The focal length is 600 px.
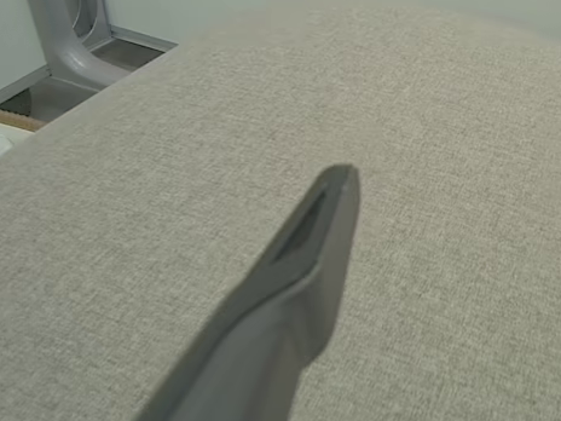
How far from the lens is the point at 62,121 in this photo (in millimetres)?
350

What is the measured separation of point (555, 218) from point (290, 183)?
0.397 feet

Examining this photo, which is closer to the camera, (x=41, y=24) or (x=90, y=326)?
(x=90, y=326)

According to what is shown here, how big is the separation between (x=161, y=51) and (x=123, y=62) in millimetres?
56

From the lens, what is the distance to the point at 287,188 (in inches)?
10.80

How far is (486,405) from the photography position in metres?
0.192

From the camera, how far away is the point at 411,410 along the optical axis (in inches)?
7.68

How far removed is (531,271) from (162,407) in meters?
0.190

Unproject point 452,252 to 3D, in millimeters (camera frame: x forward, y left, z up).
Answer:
(238, -70, -18)

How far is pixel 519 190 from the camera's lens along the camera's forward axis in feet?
0.851

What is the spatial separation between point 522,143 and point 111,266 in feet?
0.637

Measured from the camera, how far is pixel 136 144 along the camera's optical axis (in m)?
0.313

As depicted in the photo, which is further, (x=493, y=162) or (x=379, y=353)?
(x=493, y=162)

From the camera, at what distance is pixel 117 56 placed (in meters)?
0.981

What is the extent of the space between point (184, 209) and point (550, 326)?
0.518 ft

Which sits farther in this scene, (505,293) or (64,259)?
(64,259)

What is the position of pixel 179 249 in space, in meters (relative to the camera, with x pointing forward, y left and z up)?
(0.254, 0.037, -0.015)

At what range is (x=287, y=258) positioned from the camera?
8.9cm

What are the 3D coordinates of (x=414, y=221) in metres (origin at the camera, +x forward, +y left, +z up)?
(0.252, -0.057, -0.006)

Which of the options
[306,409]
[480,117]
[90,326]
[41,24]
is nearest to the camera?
[306,409]

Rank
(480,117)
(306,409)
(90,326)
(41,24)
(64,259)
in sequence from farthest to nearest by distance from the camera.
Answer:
(41,24) → (480,117) → (64,259) → (90,326) → (306,409)

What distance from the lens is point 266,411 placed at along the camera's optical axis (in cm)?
7.7

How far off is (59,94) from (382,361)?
2.651ft
